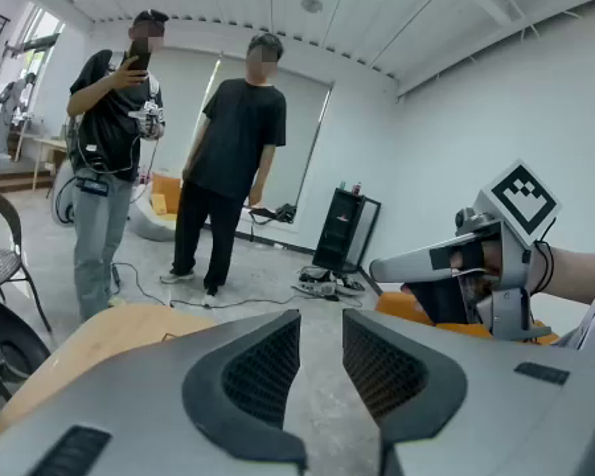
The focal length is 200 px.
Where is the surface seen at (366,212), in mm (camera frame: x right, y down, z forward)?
(912, -332, 2528)

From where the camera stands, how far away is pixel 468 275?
0.16 meters

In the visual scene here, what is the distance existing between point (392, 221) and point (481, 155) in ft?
4.07

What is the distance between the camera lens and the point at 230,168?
3.649ft

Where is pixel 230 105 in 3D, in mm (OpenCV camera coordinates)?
(-414, -773, 1022)

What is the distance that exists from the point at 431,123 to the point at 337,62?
5.331 ft

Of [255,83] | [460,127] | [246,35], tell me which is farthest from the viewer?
[246,35]

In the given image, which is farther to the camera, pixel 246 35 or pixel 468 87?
pixel 246 35

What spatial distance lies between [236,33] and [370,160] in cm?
282.5

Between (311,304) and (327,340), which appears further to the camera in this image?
(311,304)

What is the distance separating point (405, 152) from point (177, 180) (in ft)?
9.50

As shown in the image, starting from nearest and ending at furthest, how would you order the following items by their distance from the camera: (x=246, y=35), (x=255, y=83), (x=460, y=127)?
1. (x=255, y=83)
2. (x=460, y=127)
3. (x=246, y=35)

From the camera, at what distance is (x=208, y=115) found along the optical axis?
1.11m

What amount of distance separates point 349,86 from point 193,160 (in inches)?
96.15

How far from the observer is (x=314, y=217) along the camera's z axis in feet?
9.15

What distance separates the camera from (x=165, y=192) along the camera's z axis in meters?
2.21

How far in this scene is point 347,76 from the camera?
2253 mm

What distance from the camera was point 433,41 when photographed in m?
1.22

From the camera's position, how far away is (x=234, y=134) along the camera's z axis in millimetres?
1056

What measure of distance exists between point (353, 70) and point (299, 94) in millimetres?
873

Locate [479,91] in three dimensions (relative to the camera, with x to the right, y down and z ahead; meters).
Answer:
(1.582, -1.258, 1.068)

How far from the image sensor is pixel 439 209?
4.975ft

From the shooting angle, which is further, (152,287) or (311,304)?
(311,304)
